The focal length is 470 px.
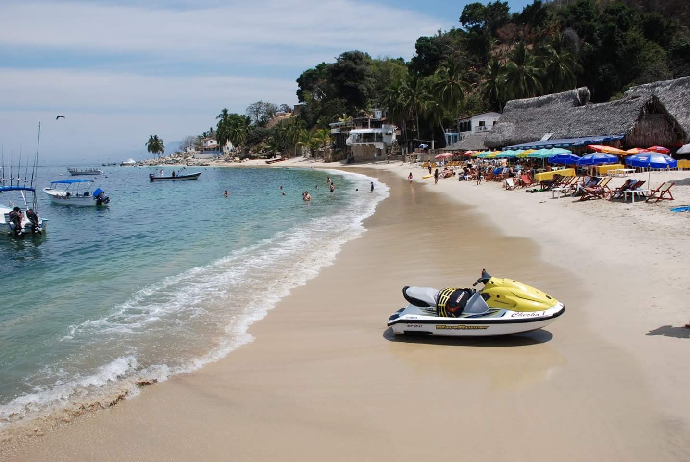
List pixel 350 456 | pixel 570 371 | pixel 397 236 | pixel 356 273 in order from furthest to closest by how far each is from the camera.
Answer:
1. pixel 397 236
2. pixel 356 273
3. pixel 570 371
4. pixel 350 456

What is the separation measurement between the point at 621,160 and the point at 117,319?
2938cm

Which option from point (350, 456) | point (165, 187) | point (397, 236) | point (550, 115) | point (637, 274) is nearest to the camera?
point (350, 456)

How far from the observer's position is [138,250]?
1752 cm

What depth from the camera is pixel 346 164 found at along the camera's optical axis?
74562mm

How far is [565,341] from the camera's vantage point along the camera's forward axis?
7.15 metres

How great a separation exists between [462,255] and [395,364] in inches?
260

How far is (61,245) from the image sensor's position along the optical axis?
19781 mm

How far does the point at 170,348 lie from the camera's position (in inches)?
323

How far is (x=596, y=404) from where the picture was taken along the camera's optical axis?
548cm

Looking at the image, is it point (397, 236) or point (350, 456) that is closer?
point (350, 456)

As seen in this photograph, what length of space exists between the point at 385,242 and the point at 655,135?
24.4 m

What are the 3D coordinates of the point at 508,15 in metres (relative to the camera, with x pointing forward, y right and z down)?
(78.19, 27.08, -35.75)

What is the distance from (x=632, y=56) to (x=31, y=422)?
56708 millimetres

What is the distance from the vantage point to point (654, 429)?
4902 mm

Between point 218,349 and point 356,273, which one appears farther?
point 356,273

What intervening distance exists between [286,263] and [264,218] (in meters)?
11.2

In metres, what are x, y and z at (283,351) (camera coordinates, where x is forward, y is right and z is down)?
(7.72, -1.01, 1.97)

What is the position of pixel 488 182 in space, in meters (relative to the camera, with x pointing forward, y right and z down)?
(32.75, 9.97, -3.40)

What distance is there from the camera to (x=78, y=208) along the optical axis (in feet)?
113

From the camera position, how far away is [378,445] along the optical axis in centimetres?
504

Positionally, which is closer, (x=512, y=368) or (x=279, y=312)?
(x=512, y=368)

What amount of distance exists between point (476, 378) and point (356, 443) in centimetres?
207
